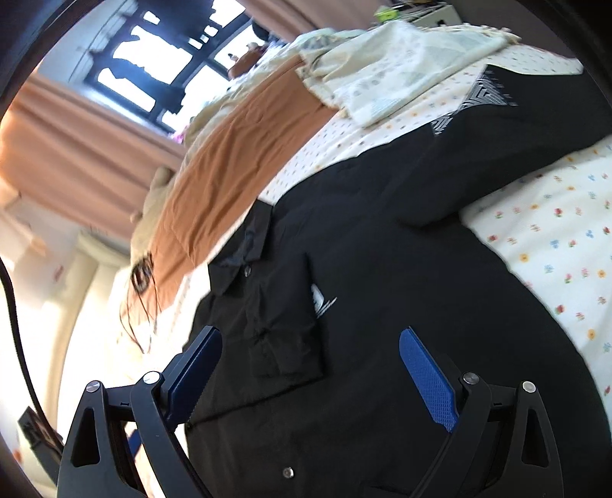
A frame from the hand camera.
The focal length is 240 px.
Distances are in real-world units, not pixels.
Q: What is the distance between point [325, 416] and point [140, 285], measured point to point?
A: The estimated distance from point [140, 285] to point [325, 416] is 0.802 m.
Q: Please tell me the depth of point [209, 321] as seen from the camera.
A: Point [209, 321] is at a depth of 0.384 m.
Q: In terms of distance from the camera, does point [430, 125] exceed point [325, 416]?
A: Yes
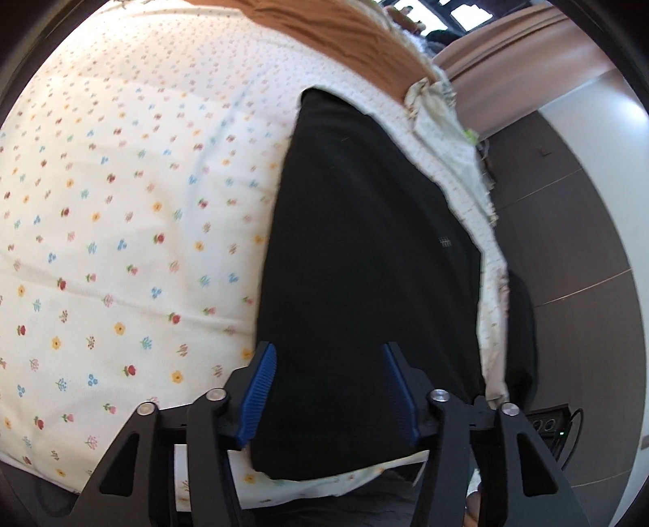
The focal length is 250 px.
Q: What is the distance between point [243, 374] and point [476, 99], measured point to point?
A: The estimated distance from point [476, 99] to point [243, 374] is 1.922 m.
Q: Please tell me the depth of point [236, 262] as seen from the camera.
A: Point [236, 262] is at a depth of 0.164 m.
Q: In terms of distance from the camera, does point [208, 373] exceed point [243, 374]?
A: Yes
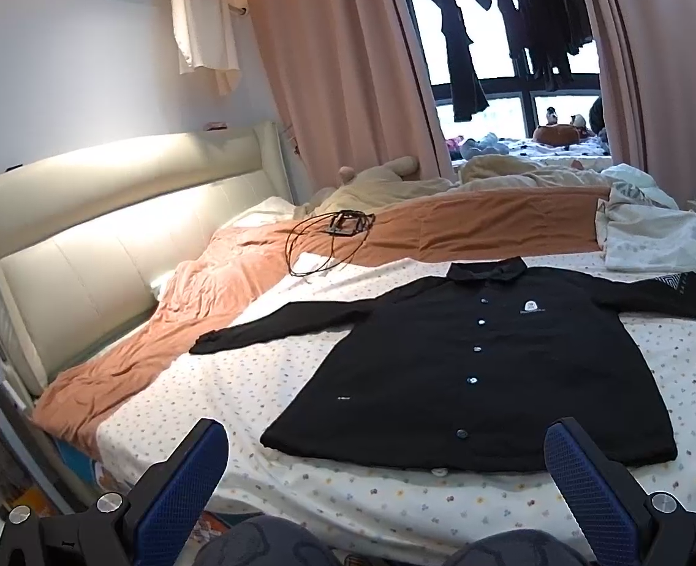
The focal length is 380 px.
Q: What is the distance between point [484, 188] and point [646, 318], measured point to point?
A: The estimated distance from point [646, 318] to point [484, 188] is 0.747 m.
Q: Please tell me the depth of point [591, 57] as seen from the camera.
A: Point [591, 57] is at a depth of 1.893 m.
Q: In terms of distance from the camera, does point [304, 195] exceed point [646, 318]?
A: Yes
